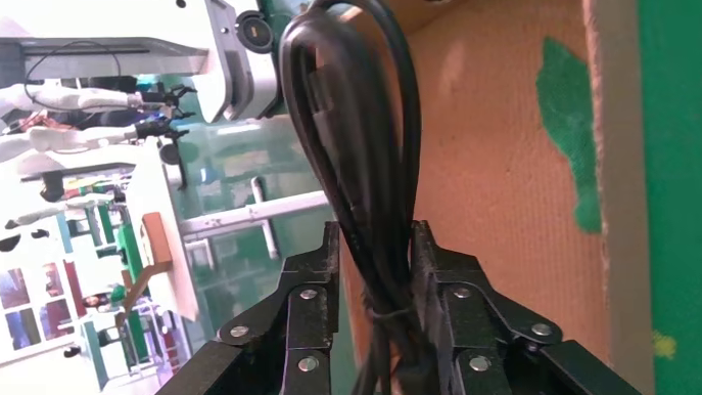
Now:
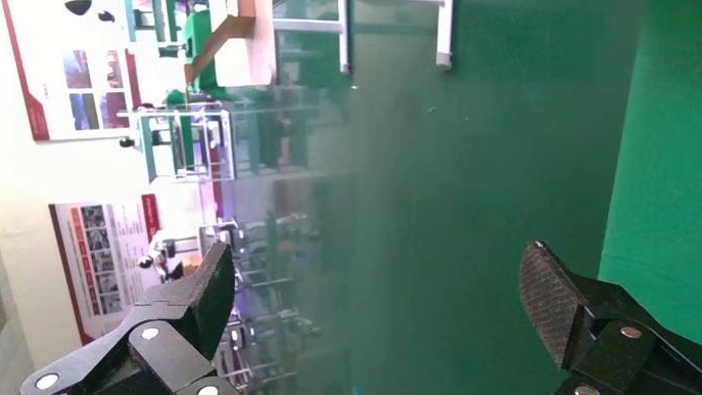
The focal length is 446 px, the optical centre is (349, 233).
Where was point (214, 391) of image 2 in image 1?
on the gripper
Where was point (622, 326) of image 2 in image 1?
on the gripper
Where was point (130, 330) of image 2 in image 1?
on the gripper
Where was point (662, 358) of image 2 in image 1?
on the gripper
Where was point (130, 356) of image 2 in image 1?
on the gripper
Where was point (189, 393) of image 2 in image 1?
on the gripper
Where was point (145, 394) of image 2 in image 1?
on the gripper
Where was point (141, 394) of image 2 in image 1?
on the gripper
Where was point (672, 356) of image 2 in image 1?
on the gripper
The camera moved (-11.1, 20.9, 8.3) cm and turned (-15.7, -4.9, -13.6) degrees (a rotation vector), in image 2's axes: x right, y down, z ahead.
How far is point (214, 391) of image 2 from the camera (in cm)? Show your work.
Match in image 1: it moves with the camera, so can't triangulate
Estimated depth ≈ 8.7 cm
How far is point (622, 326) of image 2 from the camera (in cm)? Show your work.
Match in image 1: it moves with the camera, so can't triangulate
Estimated depth ≈ 10.7 cm
